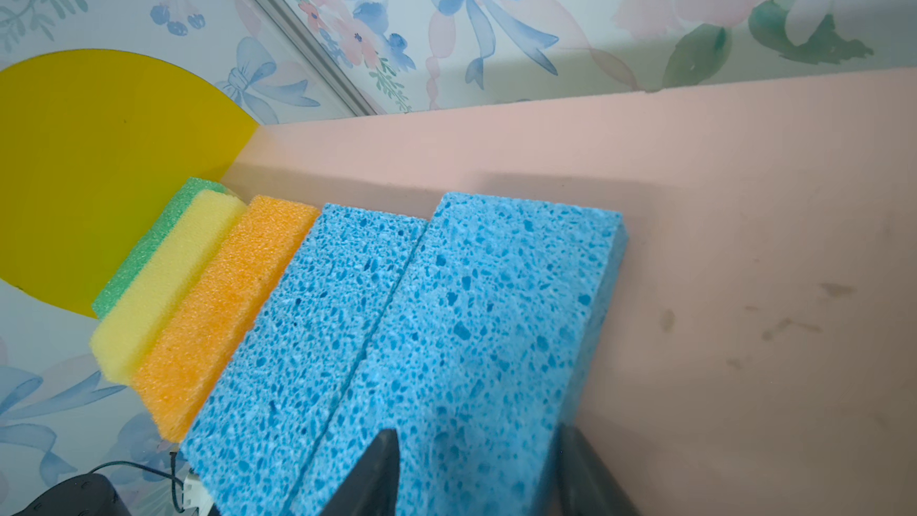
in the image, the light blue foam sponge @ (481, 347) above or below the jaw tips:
above
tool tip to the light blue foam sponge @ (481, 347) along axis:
1 inch
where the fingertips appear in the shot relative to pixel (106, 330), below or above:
below
